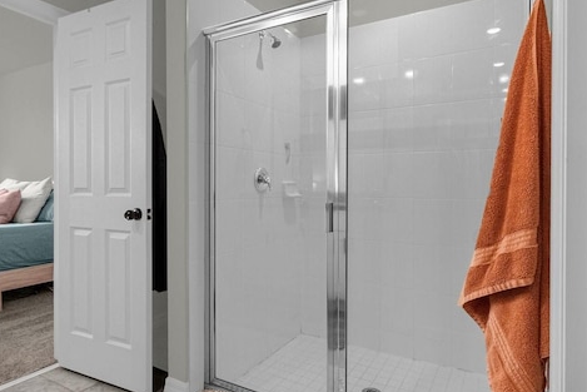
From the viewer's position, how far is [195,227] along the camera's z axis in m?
2.01

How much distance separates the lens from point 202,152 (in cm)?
203

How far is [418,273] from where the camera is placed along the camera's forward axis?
2.35 meters

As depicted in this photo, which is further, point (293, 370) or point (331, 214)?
point (293, 370)

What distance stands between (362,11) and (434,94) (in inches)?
26.6

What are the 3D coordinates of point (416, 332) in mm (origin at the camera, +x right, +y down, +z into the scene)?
(733, 812, 2368)

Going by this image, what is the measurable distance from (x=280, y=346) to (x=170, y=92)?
1590mm

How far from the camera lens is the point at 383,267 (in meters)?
2.42

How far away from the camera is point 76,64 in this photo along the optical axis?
6.99 feet

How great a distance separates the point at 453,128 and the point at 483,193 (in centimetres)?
39

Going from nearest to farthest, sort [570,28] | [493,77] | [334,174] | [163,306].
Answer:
[570,28] < [334,174] < [493,77] < [163,306]

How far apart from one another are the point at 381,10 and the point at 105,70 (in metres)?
1.61

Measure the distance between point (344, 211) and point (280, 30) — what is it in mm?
1041

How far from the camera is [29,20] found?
403 cm

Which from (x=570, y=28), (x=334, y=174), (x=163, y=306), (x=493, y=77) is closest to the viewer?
(x=570, y=28)

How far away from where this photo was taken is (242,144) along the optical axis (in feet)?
7.10

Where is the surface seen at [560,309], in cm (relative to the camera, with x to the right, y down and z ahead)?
(45, 19, 67)

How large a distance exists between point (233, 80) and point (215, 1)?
17.3 inches

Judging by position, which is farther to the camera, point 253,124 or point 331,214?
point 253,124

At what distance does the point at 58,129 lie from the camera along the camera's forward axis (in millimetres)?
2215

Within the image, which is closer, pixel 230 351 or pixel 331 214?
pixel 331 214

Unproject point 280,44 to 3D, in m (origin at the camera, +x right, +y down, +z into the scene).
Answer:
(-0.07, -0.84, 2.16)

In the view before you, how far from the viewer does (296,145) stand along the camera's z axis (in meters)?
2.34
